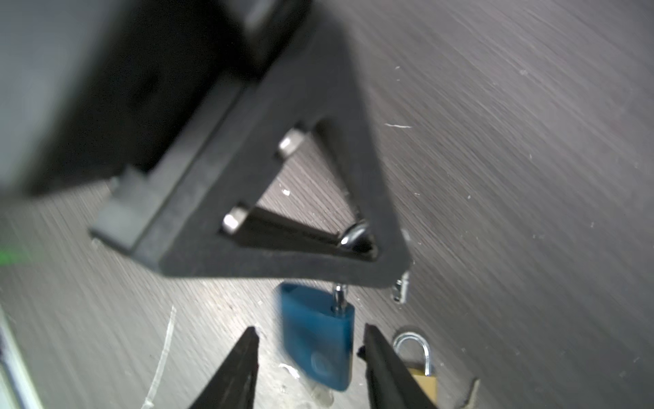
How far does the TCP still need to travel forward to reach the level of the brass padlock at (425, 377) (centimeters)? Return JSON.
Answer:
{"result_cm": 3.3}
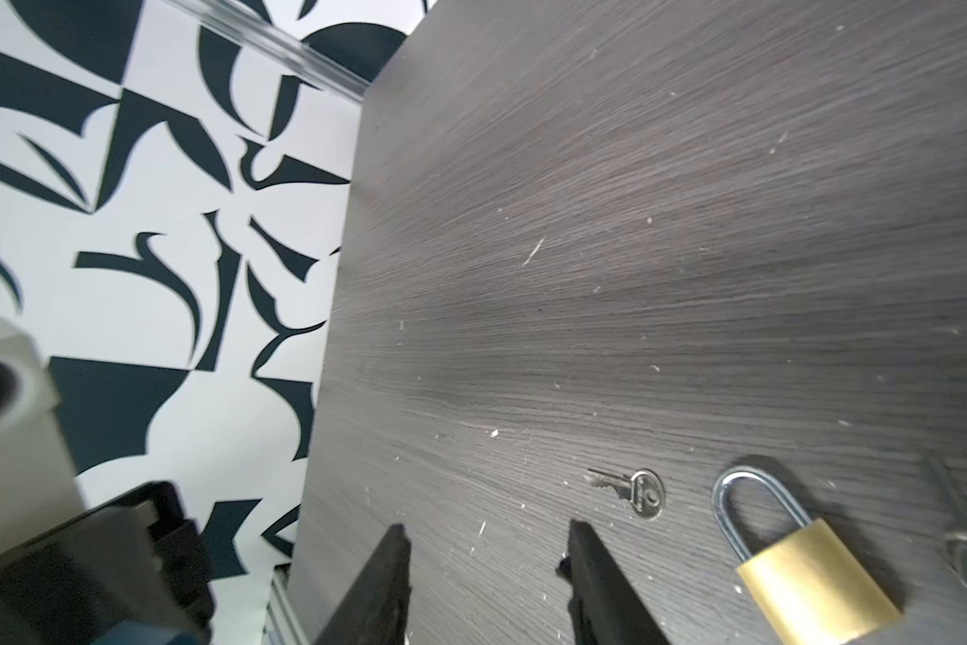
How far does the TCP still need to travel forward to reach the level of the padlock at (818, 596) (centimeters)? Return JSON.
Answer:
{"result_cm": 1.2}
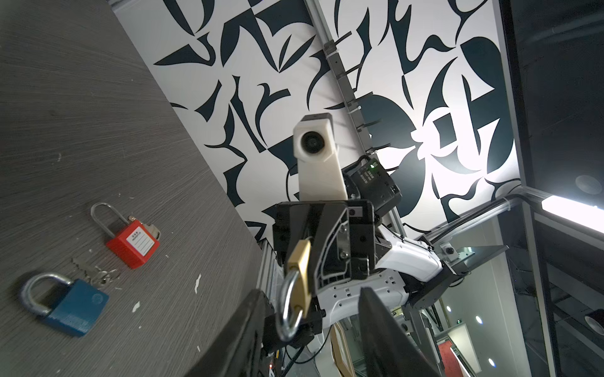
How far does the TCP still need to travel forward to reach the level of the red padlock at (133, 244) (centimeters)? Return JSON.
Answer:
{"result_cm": 14.6}
